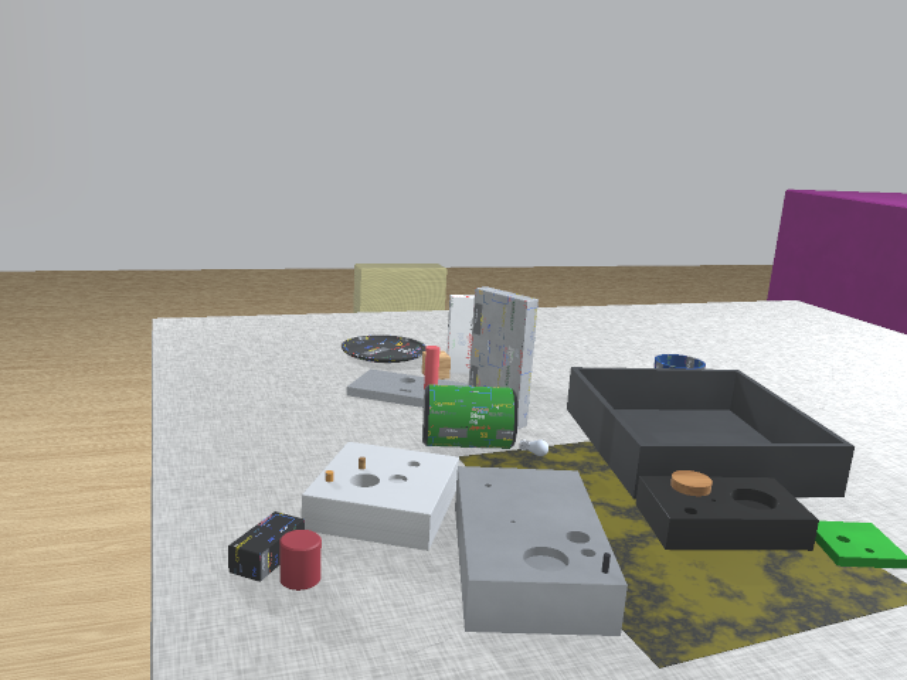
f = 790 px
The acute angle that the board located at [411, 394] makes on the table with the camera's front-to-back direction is 75°.
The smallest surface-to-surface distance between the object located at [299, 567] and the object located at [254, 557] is 10 millimetres.
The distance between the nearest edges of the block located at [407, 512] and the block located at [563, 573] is 6 millimetres.
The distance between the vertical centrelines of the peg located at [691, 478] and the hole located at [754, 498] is 62 millimetres.
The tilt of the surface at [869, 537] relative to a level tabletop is 0°.
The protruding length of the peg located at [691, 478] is 10 millimetres.
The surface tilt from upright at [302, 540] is 90°.
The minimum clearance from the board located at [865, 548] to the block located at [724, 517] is 11 millimetres.
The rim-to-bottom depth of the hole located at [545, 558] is 8 millimetres.
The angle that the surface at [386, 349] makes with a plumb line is 89°.
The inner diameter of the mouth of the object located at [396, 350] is 133 millimetres.
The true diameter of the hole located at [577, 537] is 21 millimetres.
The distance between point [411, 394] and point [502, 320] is 177 millimetres.
